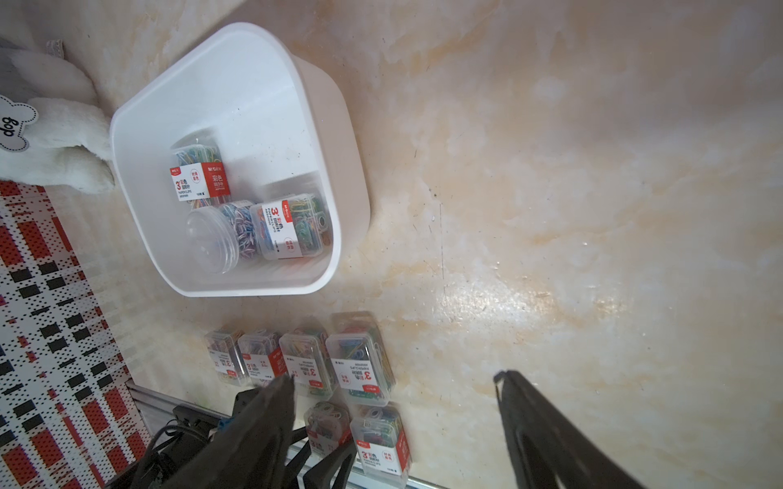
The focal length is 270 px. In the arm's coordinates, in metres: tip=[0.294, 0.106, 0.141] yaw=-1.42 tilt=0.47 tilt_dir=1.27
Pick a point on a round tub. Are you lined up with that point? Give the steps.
Round tub: pixel (212, 240)
Going straight down, the gripper lands at: (467, 267)
Error right in the picture ≈ -0.217 m
Error up in the picture ≈ 0.009 m
Picture right, in the arm's axes = (cos(yaw), sin(yaw)) = (cos(-1.42), sin(-1.42)) = (0.150, -0.989)
Picture up, in the arm's axes = (-sin(yaw), cos(yaw)) = (0.989, 0.150)
Move = error right × picture right + error up × picture up = -0.217 × (0.150, -0.989) + 0.009 × (0.989, 0.150) = (-0.024, 0.216) m
New position = tip + move = (0.294, 0.106) + (-0.024, 0.216) = (0.270, 0.322) m
Distance to move = √((-0.024)² + 0.216²) = 0.217 m
Lined up (within 0.02 m)? 0.217 ≥ 0.02, so no
